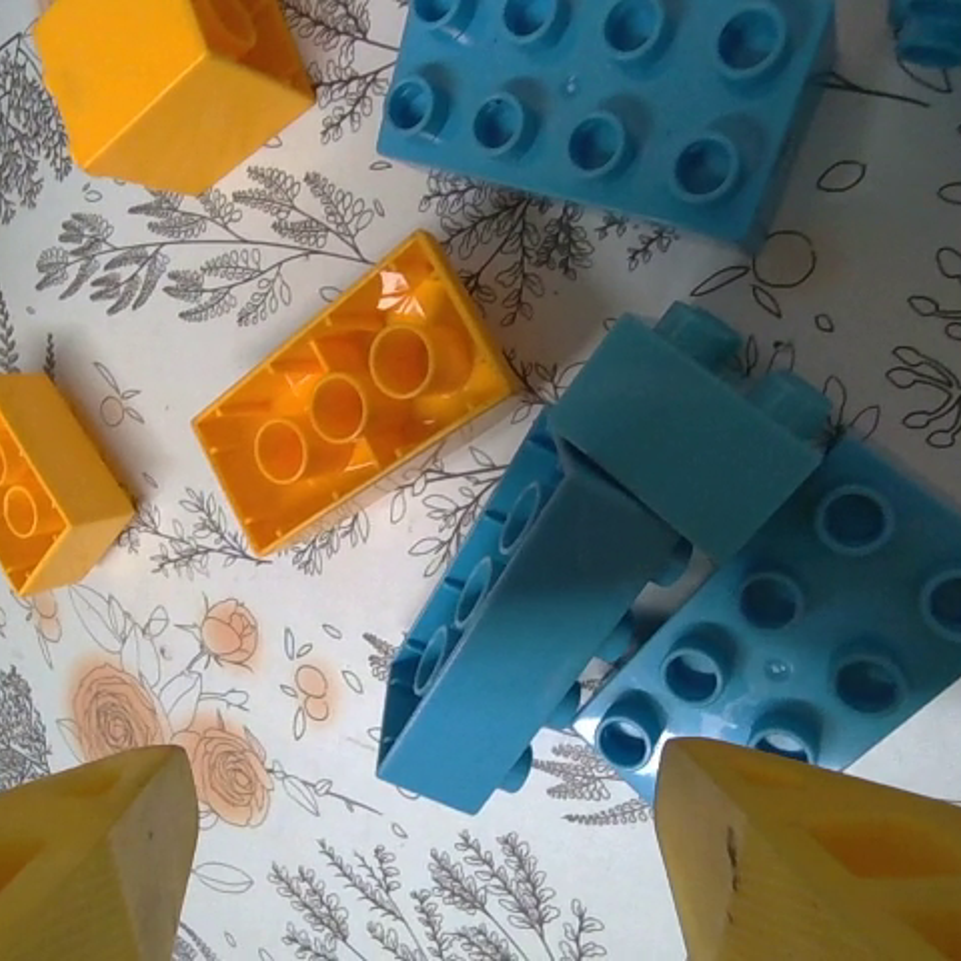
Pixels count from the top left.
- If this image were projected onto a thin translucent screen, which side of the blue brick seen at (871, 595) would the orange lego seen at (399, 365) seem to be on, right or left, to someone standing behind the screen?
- Right
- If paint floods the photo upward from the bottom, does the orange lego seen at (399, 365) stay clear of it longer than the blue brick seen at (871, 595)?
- Yes
